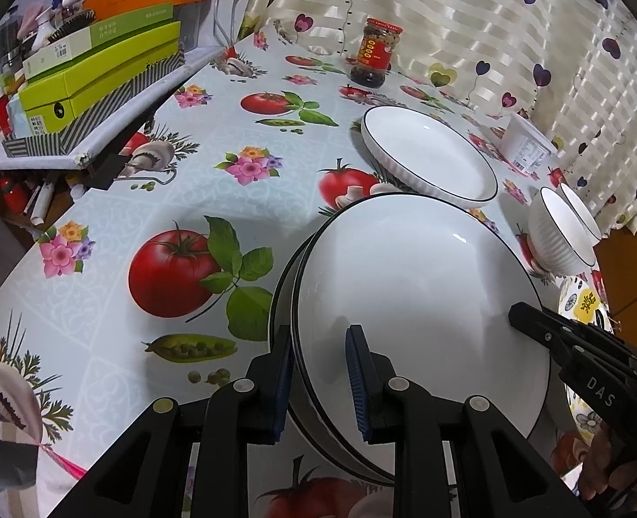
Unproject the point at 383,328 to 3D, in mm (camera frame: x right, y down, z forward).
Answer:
(37, 39, 146)

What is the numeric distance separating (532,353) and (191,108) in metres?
0.424

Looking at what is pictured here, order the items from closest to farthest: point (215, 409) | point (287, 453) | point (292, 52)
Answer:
point (215, 409), point (287, 453), point (292, 52)

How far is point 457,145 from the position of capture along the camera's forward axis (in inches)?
12.24

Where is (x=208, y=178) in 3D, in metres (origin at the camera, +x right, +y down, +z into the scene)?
(-0.096, -0.070, 0.213)

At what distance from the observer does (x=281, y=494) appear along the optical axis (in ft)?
0.340

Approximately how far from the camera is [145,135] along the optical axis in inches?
9.16

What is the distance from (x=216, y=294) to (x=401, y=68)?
2.146 ft

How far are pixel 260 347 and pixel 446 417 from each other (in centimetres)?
11.3

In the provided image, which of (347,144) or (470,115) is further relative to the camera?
(470,115)

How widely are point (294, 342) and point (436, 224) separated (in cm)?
13.0

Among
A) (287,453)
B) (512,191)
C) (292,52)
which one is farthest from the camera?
(292,52)

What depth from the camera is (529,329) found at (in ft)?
0.446

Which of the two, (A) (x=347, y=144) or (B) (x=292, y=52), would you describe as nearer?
(A) (x=347, y=144)

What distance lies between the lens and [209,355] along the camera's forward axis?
0.140 m

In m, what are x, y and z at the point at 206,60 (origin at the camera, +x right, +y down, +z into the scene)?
(-0.240, -0.428, 0.423)

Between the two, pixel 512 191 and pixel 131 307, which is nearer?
pixel 131 307

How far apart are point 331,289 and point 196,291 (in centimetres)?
8.7

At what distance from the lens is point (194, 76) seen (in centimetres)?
29.0

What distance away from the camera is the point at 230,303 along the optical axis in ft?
0.526

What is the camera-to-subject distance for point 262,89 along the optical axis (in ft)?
1.077

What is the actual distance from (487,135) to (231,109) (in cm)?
51.2

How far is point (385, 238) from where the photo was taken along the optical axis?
0.166 metres
